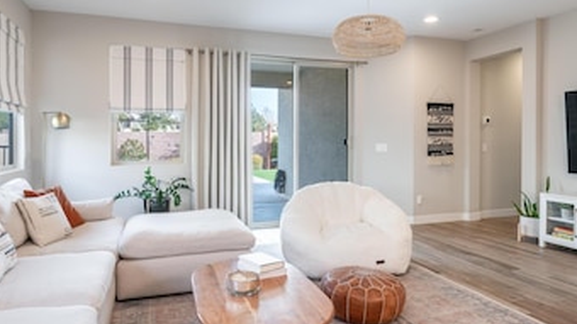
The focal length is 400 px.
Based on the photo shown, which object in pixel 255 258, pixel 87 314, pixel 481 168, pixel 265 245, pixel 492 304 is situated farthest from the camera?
pixel 481 168

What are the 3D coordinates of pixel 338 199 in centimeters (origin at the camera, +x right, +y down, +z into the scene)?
(51, 36, 395)

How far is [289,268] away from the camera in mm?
2413

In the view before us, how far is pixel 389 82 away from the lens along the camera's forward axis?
5772 millimetres

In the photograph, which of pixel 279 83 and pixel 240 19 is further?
pixel 279 83

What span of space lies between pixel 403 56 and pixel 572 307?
392cm

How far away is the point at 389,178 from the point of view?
583cm

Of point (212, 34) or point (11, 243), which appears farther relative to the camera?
point (212, 34)

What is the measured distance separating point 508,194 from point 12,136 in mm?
6721

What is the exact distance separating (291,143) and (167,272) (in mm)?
3408

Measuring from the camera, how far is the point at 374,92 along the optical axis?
19.1 feet

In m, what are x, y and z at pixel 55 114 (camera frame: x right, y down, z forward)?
(-2.56, -0.53, 4.70)

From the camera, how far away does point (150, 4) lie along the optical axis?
452cm

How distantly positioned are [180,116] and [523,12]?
14.4 feet

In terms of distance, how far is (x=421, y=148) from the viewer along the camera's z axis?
574 centimetres

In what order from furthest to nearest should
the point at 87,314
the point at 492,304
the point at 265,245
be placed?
the point at 265,245 > the point at 492,304 > the point at 87,314

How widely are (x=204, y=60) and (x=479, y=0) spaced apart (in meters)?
3.32

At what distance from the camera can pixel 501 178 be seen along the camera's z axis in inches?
243

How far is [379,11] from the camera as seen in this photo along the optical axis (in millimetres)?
4574

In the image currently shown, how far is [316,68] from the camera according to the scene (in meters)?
5.86

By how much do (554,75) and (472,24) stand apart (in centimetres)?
118

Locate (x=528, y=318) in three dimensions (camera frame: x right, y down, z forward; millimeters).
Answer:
(1633, 1054, 2628)

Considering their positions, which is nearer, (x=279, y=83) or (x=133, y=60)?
(x=133, y=60)
